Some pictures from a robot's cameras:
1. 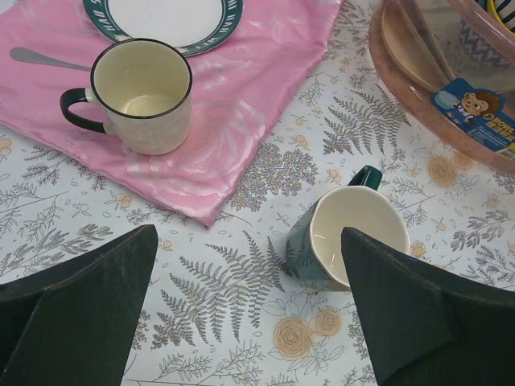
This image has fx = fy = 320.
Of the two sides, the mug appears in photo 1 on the left.
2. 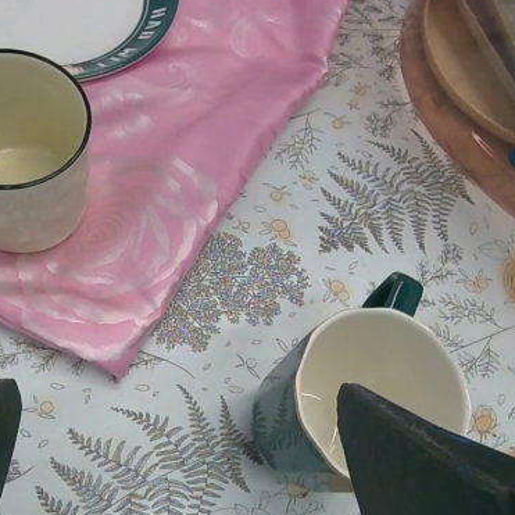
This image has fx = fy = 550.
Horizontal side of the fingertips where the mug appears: left
